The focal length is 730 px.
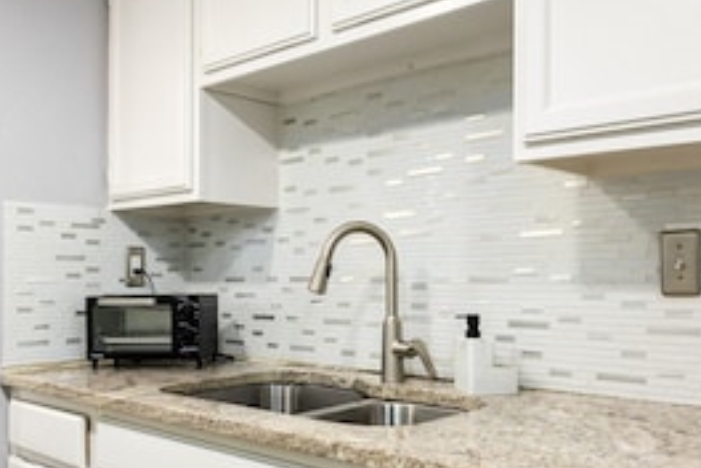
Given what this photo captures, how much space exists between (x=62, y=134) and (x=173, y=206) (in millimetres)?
401

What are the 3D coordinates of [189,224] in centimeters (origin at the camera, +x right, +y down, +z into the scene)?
(-56, -3, 249)

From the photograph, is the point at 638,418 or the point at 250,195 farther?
the point at 250,195

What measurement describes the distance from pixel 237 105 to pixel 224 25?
265 millimetres

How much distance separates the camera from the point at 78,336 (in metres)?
2.17

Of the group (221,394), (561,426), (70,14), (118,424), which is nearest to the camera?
(561,426)

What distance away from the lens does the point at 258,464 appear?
1259mm

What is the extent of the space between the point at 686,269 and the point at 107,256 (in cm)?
163

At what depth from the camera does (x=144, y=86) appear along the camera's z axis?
7.00 feet

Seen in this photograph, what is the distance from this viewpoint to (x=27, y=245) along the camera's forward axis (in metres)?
2.06

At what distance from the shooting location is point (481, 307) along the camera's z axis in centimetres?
175

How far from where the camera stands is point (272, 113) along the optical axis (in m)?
2.21

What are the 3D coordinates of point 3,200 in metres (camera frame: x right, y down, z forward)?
(-1.00, -0.09, 2.02)

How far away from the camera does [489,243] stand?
1.75 meters

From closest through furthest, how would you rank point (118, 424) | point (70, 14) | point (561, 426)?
point (561, 426) → point (118, 424) → point (70, 14)

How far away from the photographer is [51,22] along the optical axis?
84.7 inches

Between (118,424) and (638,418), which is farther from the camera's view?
(118,424)

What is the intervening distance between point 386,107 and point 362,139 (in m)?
0.11

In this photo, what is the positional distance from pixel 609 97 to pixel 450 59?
0.65m

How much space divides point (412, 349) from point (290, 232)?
620mm

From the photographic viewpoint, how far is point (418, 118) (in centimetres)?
190

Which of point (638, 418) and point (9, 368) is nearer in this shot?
point (638, 418)

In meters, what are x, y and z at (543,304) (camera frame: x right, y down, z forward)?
(0.41, 0.16, 1.64)
